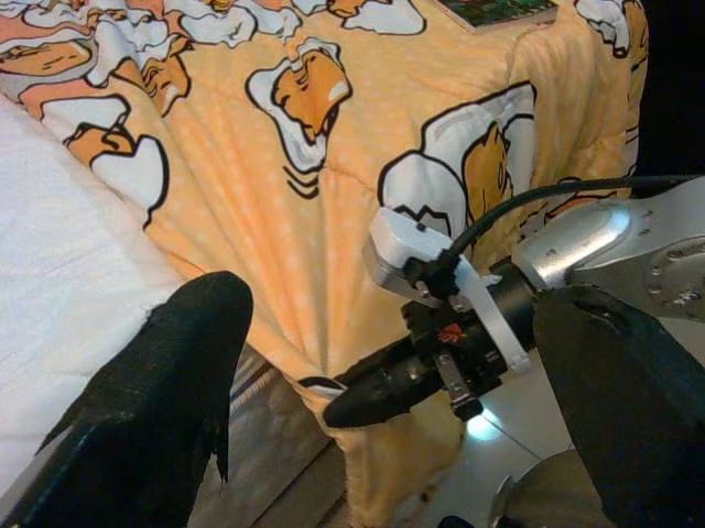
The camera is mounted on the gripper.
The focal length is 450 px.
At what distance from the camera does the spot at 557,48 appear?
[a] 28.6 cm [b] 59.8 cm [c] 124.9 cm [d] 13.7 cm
b

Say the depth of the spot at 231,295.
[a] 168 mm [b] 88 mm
b

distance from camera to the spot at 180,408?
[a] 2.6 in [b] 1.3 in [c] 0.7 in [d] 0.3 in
a

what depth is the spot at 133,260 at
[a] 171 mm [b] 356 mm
b

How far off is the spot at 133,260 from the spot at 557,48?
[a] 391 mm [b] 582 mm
b

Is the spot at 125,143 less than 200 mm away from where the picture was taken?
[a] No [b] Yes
a

